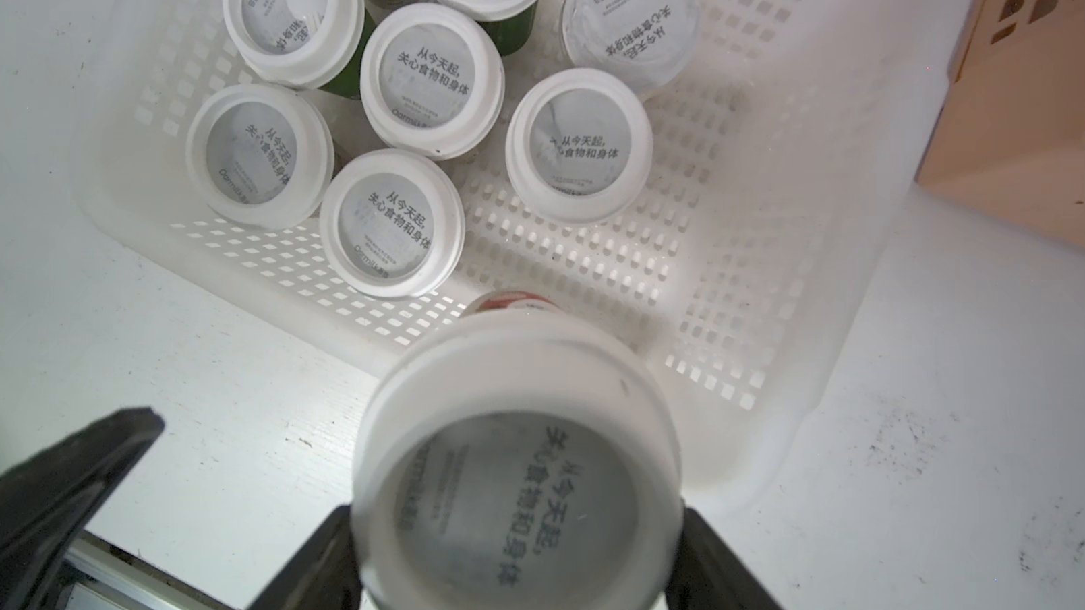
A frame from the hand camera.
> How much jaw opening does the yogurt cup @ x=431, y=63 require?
7.0 cm, roughly.
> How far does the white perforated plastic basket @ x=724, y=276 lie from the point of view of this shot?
Its depth is about 25.6 cm.
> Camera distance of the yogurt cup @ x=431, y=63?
Maybe 23.2 cm.
